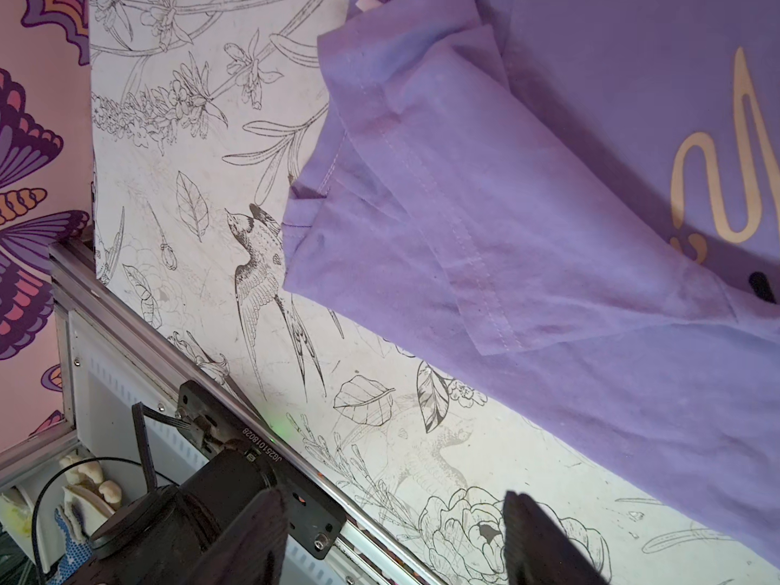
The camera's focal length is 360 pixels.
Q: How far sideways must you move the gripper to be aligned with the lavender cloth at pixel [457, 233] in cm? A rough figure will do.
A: right: 3
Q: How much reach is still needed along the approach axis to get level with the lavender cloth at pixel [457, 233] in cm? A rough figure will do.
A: 13
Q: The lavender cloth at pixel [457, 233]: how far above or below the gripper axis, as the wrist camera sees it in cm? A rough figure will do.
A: up: 3
